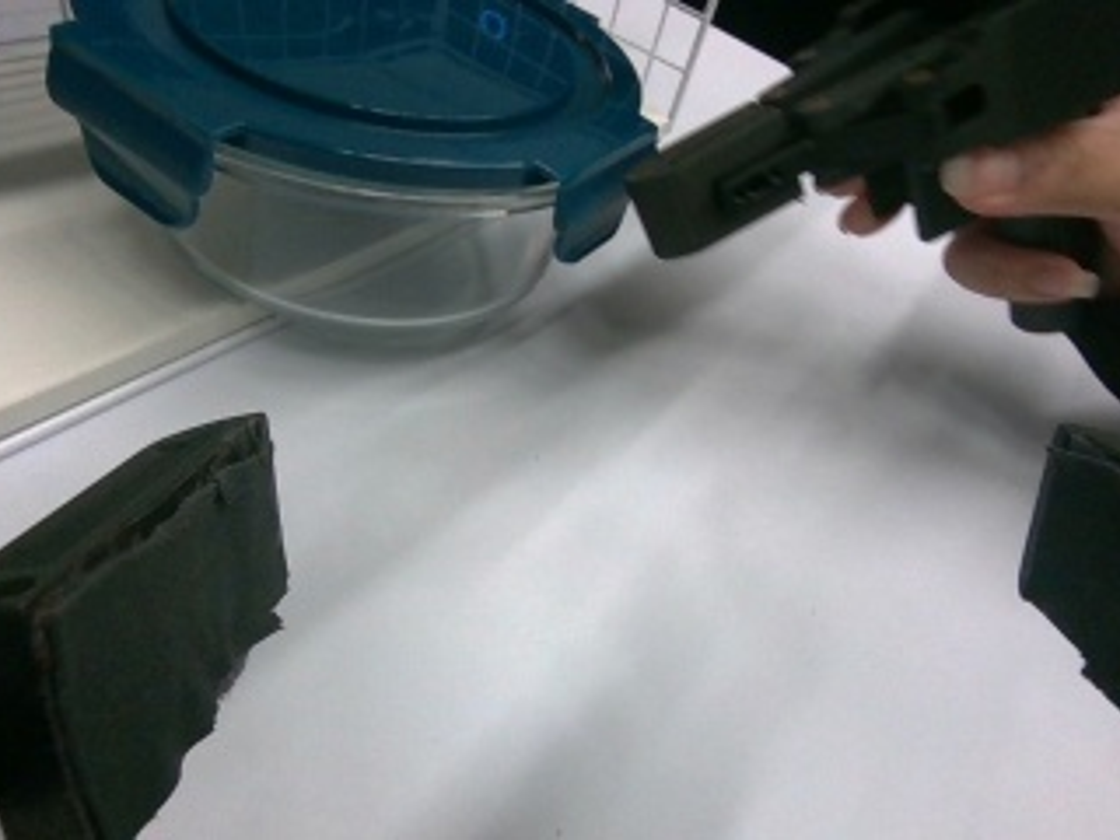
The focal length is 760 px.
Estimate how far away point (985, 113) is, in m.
0.166
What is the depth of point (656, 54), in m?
0.471
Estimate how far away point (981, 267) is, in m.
0.229
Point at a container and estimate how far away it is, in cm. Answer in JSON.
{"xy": [376, 152], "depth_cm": 17.5}
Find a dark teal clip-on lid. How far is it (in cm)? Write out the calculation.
Location: (442, 127)
Opposite edges: (82, 129), (652, 129)
Size in the image = 652 - 82 = 570 px
Physical size ≈ 14.8 cm
Distance = focal length · physical size / size in the image = 760 · 14.8 / 570 = 19.7 cm
